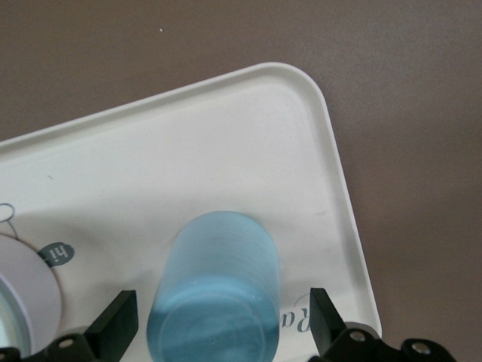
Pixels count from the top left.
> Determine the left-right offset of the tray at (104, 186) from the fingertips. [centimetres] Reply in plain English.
In the left-right direction, the tray at (104, 186) is displaced from the claw by 8.1 cm left.
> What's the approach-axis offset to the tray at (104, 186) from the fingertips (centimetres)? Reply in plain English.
In the gripper's forward direction, the gap from the tips to the tray at (104, 186) measures 3.2 cm.
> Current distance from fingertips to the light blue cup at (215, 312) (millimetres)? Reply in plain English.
The light blue cup at (215, 312) lies roughly 50 mm from the fingertips.
